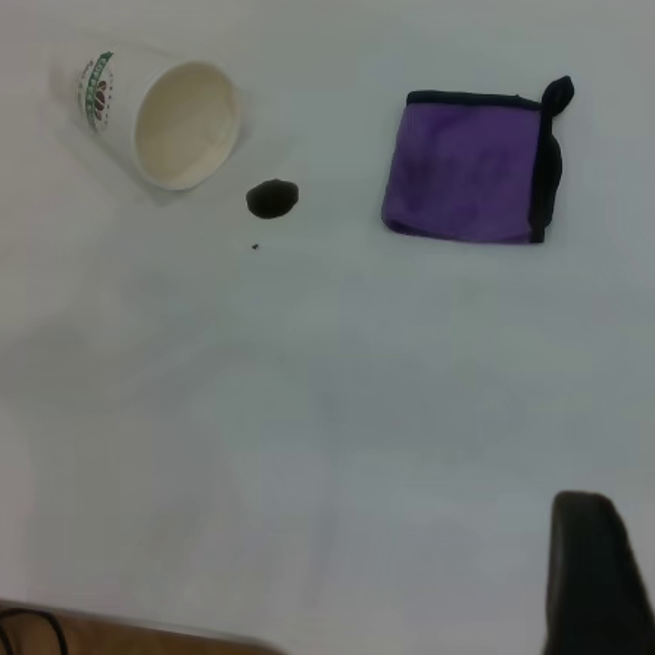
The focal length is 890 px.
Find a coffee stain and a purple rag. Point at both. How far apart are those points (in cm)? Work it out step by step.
Coffee stain: at (273, 197), depth: about 61.0 cm
Purple rag: at (470, 184), depth: about 59.3 cm
Difference in the image plane: about 13.3 cm
Depth difference = 61.0 - 59.3 = 1.7 cm
Straight-line distance = sqrt(difference in the image plane^2 + depth difference^2) = sqrt(13.3^2 + 1.7^2) = 13.4 cm
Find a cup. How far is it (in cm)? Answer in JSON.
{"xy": [161, 118], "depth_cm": 60.1}
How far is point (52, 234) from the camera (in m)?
0.606
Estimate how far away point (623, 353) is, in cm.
52.6
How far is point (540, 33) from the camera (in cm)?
67.3
